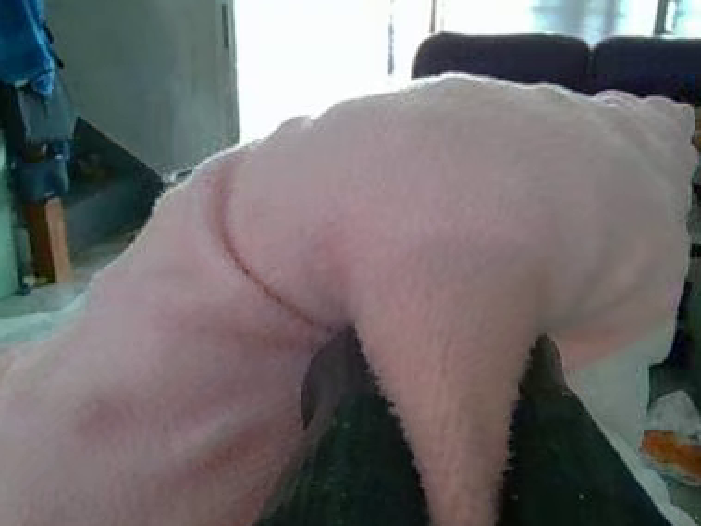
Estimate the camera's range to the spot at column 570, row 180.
0.092 m
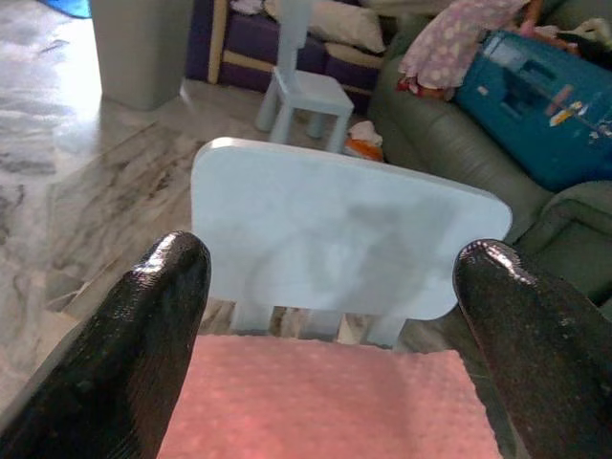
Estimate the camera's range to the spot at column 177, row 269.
0.081 m
